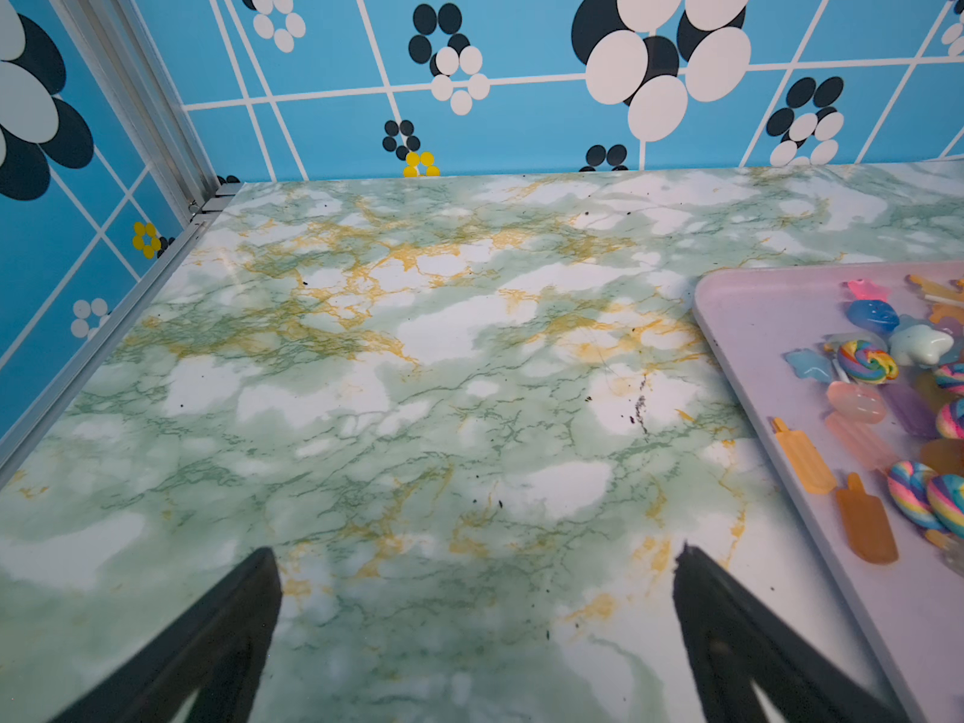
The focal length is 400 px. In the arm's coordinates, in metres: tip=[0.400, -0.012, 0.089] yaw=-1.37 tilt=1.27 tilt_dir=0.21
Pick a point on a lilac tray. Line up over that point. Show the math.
Lilac tray: at (948, 638)
Where the gripper would land: (474, 650)
Gap right in the picture ≈ 0.172 m
Gap up in the picture ≈ 0.002 m
Picture right, in the arm's axes = (cos(yaw), sin(yaw)) = (cos(-1.37), sin(-1.37)) = (0.199, -0.980)
Picture up, in the arm's axes = (-sin(yaw), cos(yaw)) = (0.980, 0.199)
Move = gap right × picture right + gap up × picture up = 0.172 × (0.199, -0.980) + 0.002 × (0.980, 0.199) = (0.036, -0.168) m
Goal = tip + move = (0.400, -0.012) + (0.036, -0.168) = (0.436, -0.180) m
Length of the move = √(0.036² + (-0.168)²) = 0.172 m
Lined up already (within 0.02 m)? 0.172 ≥ 0.02, so no
